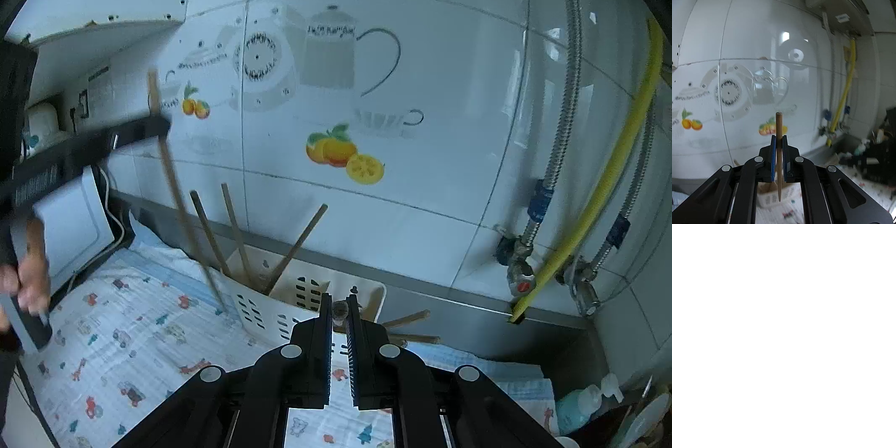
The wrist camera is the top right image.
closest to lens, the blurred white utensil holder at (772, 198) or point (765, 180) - Point (765, 180)
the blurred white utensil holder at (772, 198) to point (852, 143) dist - 22.3 inches
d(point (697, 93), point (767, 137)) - 9.5 inches
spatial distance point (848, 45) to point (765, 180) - 28.1 inches
